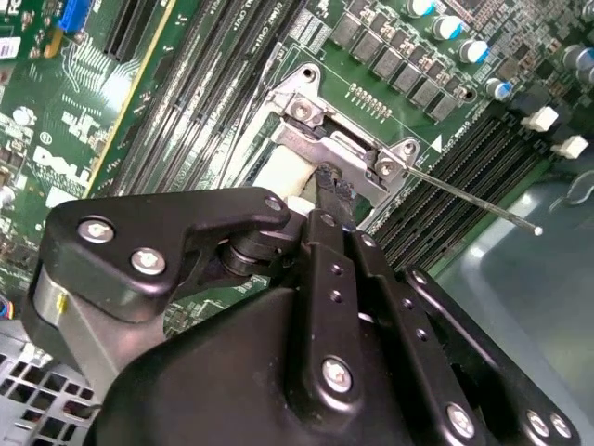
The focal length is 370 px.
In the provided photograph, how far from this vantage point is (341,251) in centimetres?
10.8

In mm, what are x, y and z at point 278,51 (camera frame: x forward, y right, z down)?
(146, -7, -68)

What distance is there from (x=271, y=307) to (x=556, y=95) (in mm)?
158

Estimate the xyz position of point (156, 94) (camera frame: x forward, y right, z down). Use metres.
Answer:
(0.149, -0.057, -0.052)

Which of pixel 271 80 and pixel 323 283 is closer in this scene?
pixel 323 283

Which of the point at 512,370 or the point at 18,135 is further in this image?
the point at 18,135

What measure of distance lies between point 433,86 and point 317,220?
79mm

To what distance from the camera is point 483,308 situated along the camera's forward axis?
17.0 cm

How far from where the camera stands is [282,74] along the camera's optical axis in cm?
15.1

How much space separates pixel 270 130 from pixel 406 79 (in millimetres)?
60

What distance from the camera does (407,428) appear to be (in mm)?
67

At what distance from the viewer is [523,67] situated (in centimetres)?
15.0

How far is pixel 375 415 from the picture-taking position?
6.7 centimetres

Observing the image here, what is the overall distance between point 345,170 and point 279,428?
116 mm

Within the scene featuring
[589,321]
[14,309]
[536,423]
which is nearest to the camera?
[536,423]

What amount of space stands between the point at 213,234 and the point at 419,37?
11.6 centimetres

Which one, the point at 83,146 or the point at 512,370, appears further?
the point at 83,146

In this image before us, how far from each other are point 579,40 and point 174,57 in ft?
0.531

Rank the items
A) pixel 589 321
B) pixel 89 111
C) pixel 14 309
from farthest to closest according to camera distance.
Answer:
pixel 14 309, pixel 89 111, pixel 589 321

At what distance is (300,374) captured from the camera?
0.061 meters

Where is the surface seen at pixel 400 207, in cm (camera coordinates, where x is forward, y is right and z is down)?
(18.2, 5.2, -0.7)

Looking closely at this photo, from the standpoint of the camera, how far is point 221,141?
163 millimetres

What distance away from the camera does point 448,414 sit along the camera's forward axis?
6.4 centimetres
